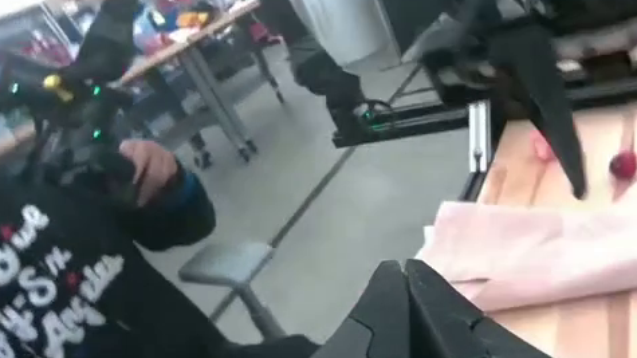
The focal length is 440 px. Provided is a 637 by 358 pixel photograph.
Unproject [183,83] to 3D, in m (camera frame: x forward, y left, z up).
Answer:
(3.611, 1.063, 0.750)

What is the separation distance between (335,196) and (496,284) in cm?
206.4

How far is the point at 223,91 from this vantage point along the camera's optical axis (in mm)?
3304

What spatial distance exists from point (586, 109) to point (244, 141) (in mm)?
3075

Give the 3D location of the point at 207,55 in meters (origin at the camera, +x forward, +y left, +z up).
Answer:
(3.583, 0.866, 0.968)

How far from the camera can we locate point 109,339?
638 millimetres

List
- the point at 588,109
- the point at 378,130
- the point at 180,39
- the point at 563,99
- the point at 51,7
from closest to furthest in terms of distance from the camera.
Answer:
the point at 563,99 < the point at 588,109 < the point at 378,130 < the point at 180,39 < the point at 51,7

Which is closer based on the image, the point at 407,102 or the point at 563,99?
the point at 563,99

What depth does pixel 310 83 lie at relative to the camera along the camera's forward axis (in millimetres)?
649

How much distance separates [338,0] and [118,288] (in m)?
3.52

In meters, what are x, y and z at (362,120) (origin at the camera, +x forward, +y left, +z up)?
(0.667, -0.069, 0.089)

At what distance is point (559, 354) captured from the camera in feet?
0.86

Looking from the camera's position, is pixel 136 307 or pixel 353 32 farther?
pixel 353 32

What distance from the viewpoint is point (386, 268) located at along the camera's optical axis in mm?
100

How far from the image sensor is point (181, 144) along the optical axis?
12.190ft

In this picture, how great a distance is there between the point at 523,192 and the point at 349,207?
5.946 feet

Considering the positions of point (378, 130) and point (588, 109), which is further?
point (378, 130)

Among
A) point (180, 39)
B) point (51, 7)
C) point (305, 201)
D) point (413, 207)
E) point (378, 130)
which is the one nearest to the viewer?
point (378, 130)

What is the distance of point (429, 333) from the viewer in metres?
0.07

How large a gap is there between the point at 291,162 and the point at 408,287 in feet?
9.81

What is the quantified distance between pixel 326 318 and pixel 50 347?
1.13m

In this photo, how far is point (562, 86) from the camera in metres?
0.18

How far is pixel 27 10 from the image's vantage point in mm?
3637
